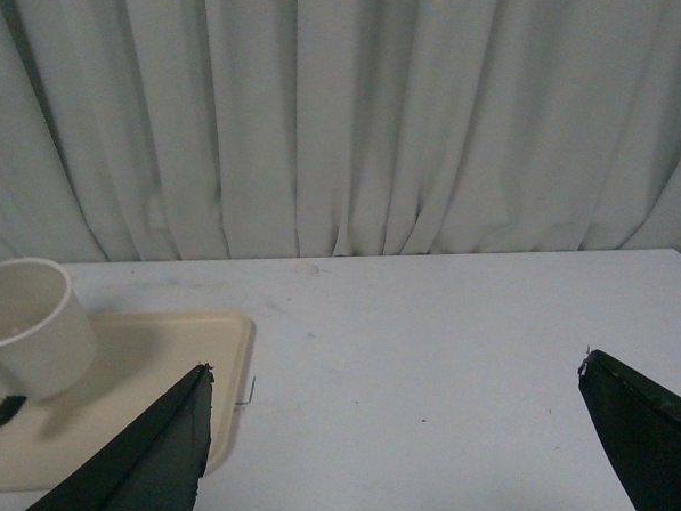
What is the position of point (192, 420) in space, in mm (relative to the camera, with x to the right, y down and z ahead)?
(-29, 32, 87)

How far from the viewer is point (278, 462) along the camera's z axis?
1.235 ft

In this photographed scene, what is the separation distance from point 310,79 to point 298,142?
7.7 cm

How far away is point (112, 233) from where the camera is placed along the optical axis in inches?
24.74

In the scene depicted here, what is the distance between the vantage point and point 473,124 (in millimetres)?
558

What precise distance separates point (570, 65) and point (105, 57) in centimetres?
51.1

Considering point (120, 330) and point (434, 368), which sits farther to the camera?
point (120, 330)

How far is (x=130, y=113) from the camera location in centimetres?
52.4

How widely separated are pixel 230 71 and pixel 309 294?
0.918ft

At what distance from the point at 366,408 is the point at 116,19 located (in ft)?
1.538

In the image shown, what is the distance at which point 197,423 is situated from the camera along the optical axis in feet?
0.295

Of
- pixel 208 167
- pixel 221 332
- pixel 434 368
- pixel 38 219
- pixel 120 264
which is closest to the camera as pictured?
pixel 434 368

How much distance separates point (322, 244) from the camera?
0.659m

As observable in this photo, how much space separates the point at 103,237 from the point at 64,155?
0.121 m

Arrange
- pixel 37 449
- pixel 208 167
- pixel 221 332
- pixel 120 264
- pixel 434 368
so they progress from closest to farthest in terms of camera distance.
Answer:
pixel 37 449, pixel 434 368, pixel 221 332, pixel 208 167, pixel 120 264

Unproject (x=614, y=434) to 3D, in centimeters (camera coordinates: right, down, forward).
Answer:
(5.4, 3.5, 8.8)

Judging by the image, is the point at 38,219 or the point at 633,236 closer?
the point at 38,219

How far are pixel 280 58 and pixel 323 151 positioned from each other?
114 millimetres

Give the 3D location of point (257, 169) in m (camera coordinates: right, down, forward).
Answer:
(-0.105, -0.108, 0.574)

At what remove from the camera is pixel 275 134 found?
54.7 centimetres

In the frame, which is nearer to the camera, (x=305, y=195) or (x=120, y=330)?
(x=120, y=330)

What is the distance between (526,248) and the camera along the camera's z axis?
2.225 ft

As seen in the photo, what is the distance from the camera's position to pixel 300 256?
2.200 feet
